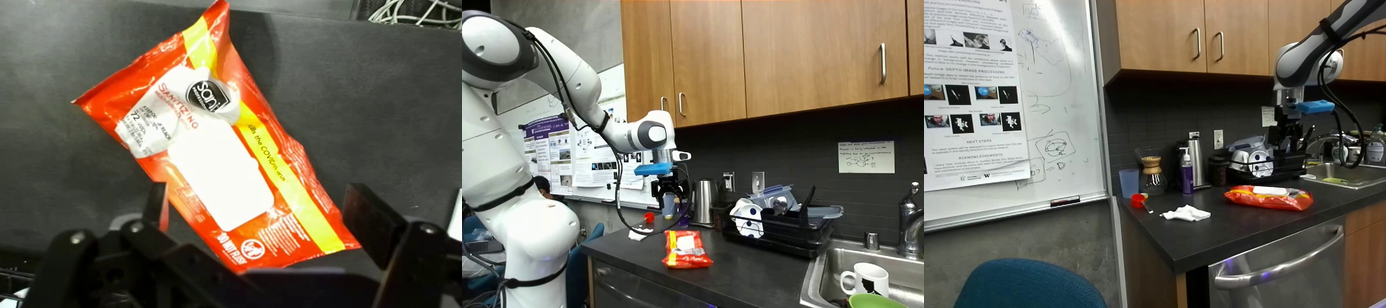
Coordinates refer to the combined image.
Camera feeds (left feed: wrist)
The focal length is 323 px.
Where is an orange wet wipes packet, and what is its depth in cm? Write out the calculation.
Position in the image: (188, 194)
Edge pixels: (148, 51), (295, 262)
Apparent size = √((295 - 148)² + (262 - 51)²) = 257 px
Actual size ≈ 26.4 cm
Distance = focal length · actual size / apparent size = 323 · 26.4 / 257 = 33.2 cm
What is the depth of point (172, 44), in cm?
27.2
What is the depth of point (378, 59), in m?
0.306
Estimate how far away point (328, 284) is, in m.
0.090
